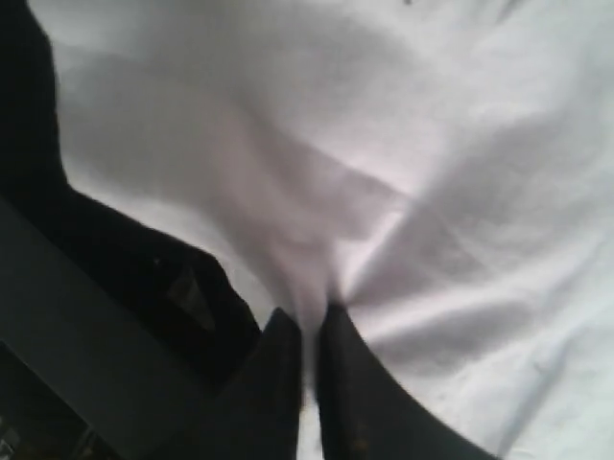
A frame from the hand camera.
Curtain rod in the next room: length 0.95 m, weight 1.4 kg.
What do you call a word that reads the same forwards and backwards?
It is called a palindrome.

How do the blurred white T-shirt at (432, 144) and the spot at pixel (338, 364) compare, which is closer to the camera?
the spot at pixel (338, 364)

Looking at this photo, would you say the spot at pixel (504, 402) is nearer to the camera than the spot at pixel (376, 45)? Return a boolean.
false

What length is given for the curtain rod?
0.95 m

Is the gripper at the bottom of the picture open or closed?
The gripper looks closed, with its tips almost together.

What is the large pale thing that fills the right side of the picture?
White cloth

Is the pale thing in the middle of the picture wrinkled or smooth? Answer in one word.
Wrinkled

